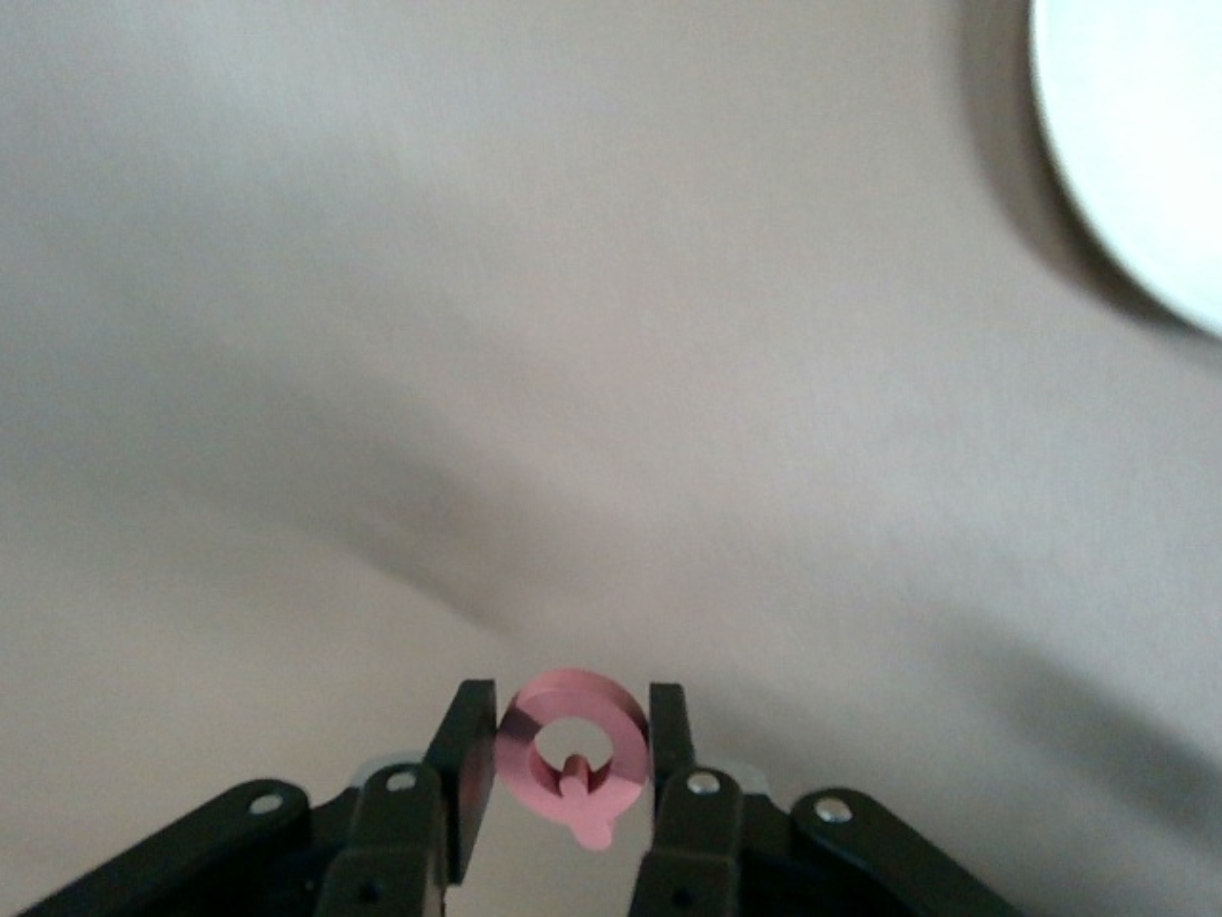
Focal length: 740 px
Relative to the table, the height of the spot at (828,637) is 0 millimetres.
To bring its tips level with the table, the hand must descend 87 millimetres.
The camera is 239 millimetres above the table.
